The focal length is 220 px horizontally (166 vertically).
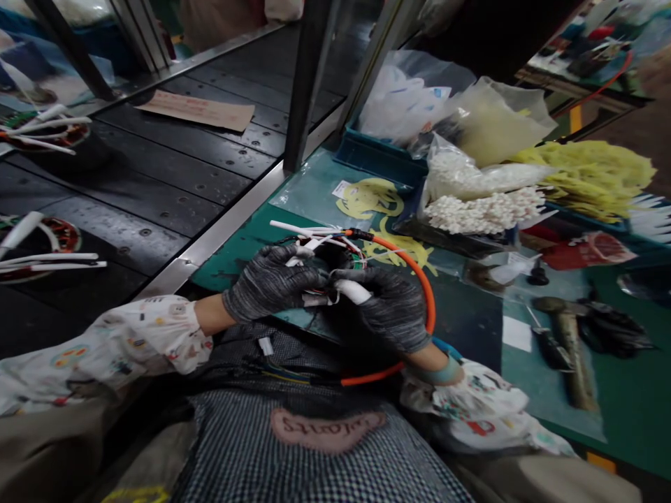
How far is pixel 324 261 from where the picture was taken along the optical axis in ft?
1.260

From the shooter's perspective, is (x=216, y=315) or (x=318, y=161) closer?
(x=216, y=315)

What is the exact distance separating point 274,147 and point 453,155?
13.78 inches

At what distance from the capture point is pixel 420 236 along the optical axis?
46.7 centimetres

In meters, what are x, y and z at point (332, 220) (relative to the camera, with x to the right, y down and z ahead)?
(-0.008, -0.078, 0.427)

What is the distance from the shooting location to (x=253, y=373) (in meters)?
0.354

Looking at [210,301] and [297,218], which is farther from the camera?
[297,218]

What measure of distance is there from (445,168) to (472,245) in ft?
0.675

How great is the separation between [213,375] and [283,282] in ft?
0.940

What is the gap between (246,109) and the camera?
0.493 meters

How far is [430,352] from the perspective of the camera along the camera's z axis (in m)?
0.255

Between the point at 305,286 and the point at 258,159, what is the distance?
0.397 metres

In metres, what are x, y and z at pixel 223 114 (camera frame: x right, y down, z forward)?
(-0.260, -0.425, 0.471)

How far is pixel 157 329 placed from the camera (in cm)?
19.7

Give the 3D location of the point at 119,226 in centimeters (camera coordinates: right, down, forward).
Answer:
(-36.1, -5.7, 30.6)

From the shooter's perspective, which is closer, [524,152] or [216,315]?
[216,315]

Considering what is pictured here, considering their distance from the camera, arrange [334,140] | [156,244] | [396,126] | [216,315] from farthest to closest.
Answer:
[334,140]
[396,126]
[156,244]
[216,315]

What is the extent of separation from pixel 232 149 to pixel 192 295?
1.344 feet

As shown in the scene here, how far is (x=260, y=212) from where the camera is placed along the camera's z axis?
0.386 meters

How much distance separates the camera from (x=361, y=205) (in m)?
0.467

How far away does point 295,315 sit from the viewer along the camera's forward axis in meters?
0.325

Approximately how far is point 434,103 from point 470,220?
0.283 metres

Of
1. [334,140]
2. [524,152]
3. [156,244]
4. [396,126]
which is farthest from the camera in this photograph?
[334,140]
